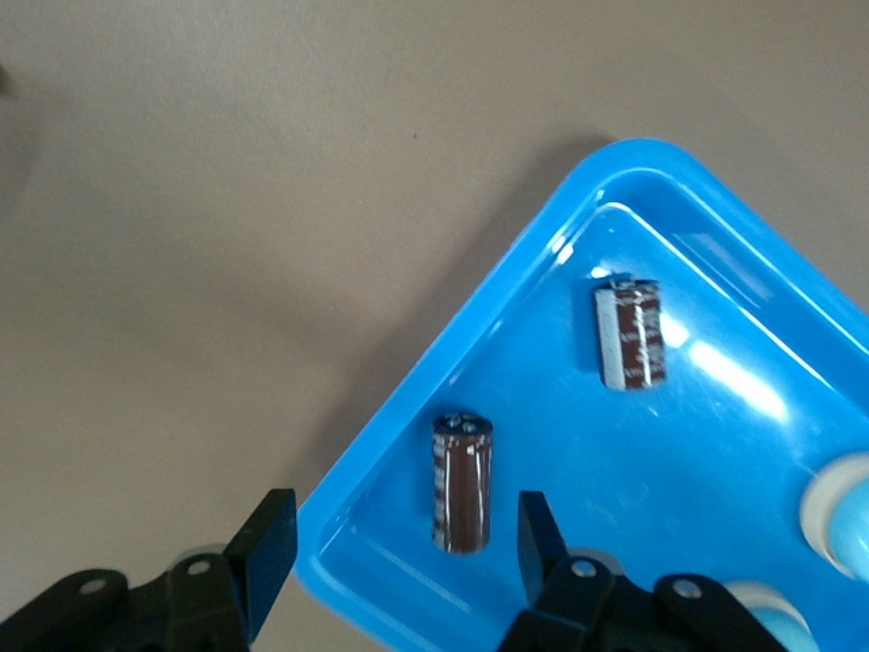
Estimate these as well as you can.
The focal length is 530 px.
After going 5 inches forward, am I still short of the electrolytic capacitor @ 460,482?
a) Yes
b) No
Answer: b
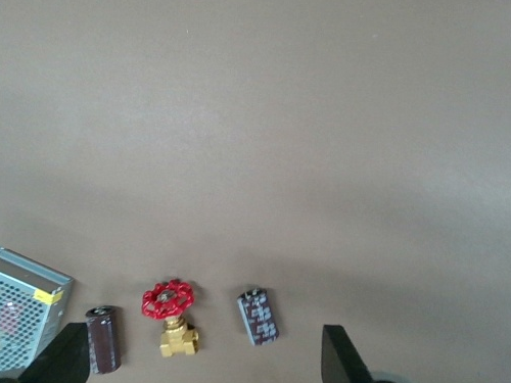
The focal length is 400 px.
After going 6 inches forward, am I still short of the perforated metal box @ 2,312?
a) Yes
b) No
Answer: a
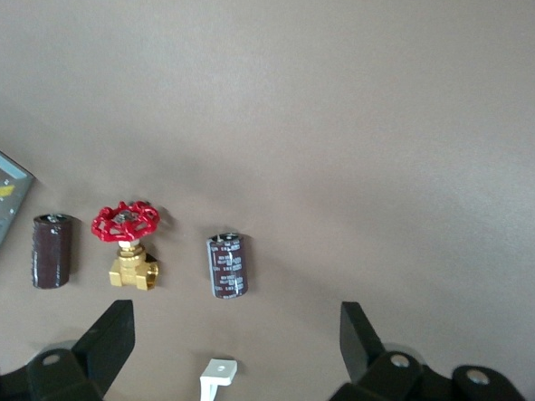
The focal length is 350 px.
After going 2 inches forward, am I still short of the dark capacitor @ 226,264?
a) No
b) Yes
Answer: b
